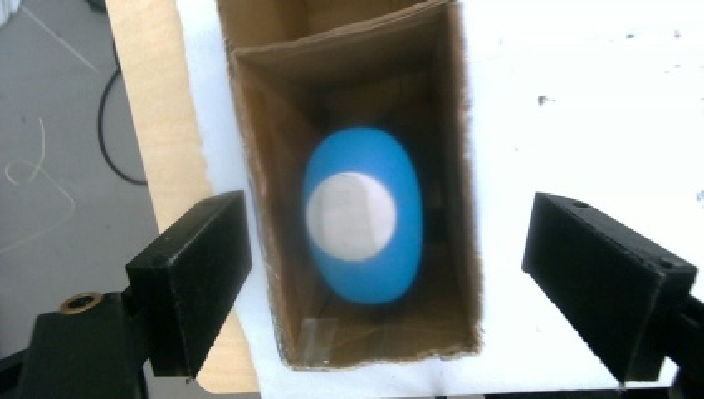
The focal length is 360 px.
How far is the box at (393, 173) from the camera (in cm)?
16.0
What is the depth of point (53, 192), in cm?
117.0
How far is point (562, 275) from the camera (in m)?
0.090
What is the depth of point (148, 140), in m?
0.374
